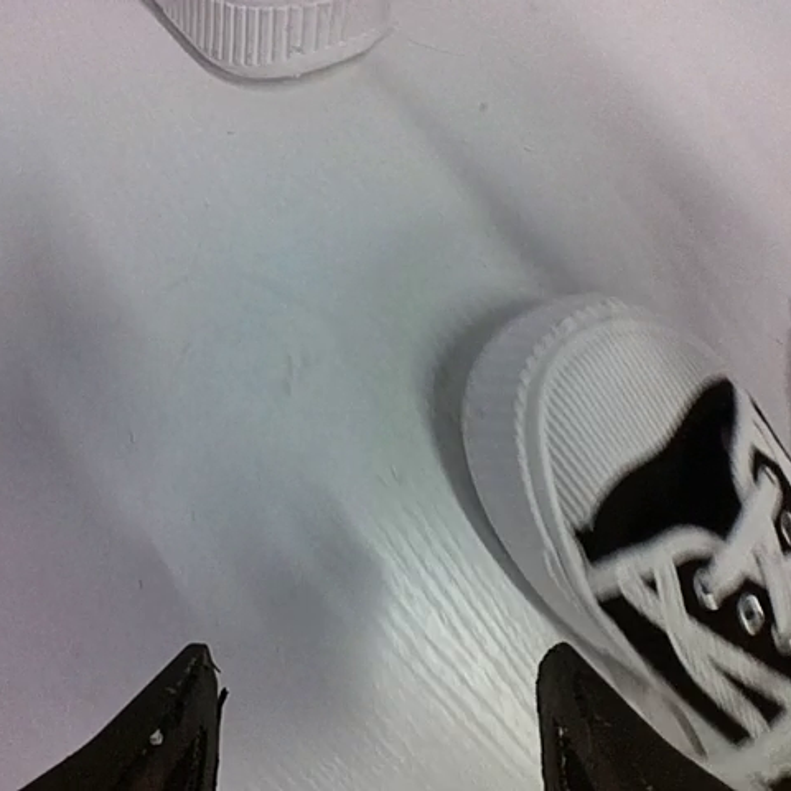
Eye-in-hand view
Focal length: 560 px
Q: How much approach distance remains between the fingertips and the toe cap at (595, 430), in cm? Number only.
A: 5.0
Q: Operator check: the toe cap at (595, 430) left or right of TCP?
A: right
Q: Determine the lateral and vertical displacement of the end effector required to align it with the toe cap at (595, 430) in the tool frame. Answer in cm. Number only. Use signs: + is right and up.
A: 5.1, 2.2
